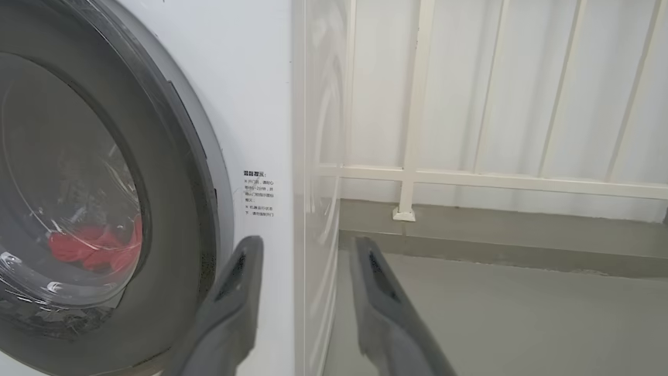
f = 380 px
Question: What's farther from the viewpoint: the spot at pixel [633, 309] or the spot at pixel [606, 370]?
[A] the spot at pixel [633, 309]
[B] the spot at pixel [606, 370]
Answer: [A] the spot at pixel [633, 309]

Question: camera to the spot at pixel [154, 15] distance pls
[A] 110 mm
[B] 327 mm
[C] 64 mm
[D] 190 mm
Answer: [B] 327 mm

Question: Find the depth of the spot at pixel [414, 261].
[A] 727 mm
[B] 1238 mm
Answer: [B] 1238 mm

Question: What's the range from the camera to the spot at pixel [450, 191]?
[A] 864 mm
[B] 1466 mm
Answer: [B] 1466 mm

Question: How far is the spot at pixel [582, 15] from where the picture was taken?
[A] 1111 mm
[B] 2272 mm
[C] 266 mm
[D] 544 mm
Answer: [A] 1111 mm

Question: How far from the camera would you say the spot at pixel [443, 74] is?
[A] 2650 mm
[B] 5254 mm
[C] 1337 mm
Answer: [C] 1337 mm

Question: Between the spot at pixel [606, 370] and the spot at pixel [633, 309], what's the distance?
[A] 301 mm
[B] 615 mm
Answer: [A] 301 mm

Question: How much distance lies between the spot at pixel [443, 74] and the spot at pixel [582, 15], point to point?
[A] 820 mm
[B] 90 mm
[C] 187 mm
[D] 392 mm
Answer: [D] 392 mm

